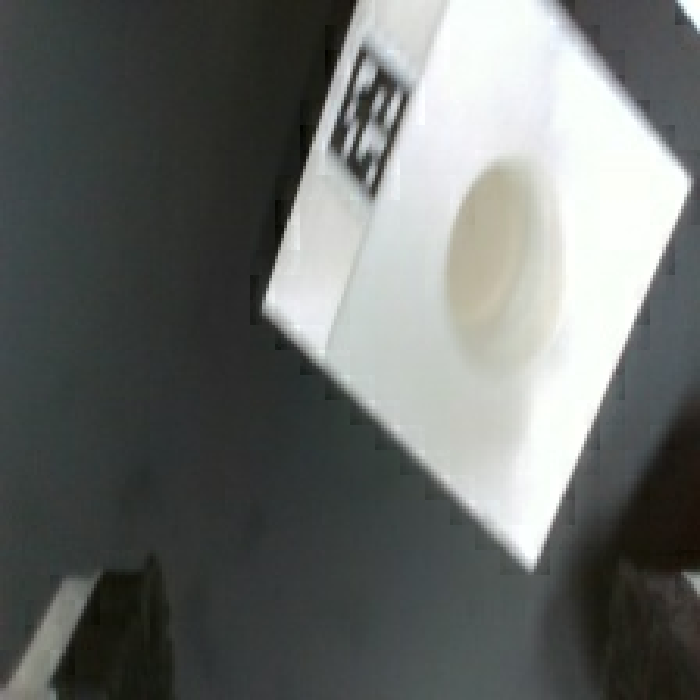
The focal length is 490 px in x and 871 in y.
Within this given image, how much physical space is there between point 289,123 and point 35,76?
7.8 centimetres

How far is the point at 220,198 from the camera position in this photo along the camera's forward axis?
0.160 m

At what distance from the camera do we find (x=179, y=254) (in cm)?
16.2

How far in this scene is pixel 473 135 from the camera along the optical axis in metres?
0.099

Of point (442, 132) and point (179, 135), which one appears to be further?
point (179, 135)

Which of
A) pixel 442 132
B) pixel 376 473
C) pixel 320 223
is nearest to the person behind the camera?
pixel 442 132

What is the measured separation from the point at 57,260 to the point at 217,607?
86 millimetres

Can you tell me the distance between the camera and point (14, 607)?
178 millimetres

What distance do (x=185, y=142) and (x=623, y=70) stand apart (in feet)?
0.465

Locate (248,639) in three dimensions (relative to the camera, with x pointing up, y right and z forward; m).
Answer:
(-0.062, -0.040, 0.184)

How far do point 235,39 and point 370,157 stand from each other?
4.8 cm

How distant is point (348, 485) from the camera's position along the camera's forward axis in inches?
6.97

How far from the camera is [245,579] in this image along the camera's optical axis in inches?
7.10

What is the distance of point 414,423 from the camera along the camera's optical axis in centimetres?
10.7

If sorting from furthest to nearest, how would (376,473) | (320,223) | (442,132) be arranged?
1. (376,473)
2. (320,223)
3. (442,132)

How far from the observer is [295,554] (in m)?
0.180

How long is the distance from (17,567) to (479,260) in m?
0.170

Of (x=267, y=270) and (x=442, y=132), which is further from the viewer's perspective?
(x=267, y=270)

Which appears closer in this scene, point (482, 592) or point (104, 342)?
point (104, 342)

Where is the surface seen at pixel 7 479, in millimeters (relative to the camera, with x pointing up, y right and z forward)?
(-26, -120, 171)

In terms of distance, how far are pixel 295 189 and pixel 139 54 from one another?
5.2cm

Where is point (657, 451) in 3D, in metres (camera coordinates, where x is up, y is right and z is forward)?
(-0.022, 0.110, 0.181)

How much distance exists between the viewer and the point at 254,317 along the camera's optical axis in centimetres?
16.6
